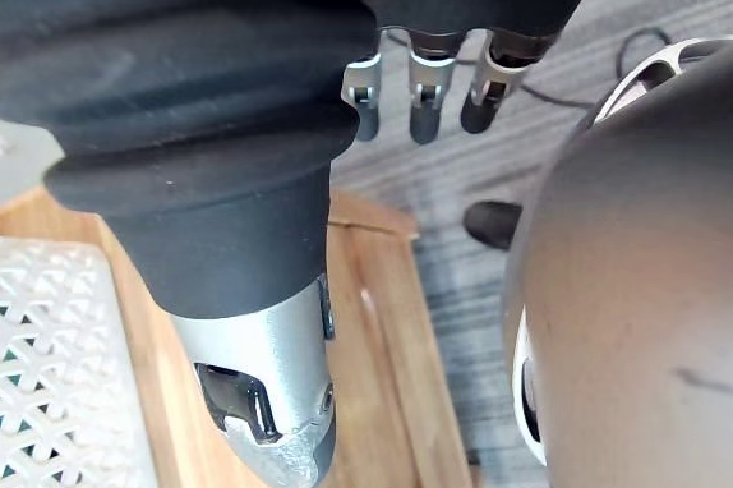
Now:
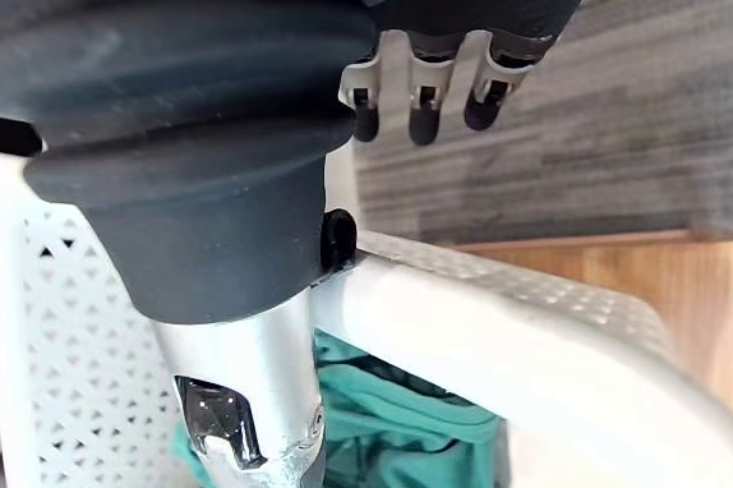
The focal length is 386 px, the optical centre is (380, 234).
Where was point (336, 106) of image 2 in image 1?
on the gripper
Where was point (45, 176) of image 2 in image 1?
on the gripper
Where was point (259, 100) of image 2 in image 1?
on the gripper
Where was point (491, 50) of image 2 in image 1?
on the gripper
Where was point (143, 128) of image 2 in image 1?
on the gripper
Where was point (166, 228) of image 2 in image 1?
on the gripper
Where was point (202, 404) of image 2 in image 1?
on the gripper
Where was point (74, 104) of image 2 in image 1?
on the gripper
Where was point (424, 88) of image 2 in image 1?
on the gripper
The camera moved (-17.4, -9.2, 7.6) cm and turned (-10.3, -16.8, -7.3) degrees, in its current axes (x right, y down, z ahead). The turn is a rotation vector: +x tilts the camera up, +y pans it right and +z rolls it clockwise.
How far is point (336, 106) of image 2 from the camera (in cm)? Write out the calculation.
In image 1: it moves with the camera, so can't triangulate
Estimated depth ≈ 5.9 cm
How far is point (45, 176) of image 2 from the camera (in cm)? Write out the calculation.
In image 1: it moves with the camera, so can't triangulate
Estimated depth ≈ 4.5 cm
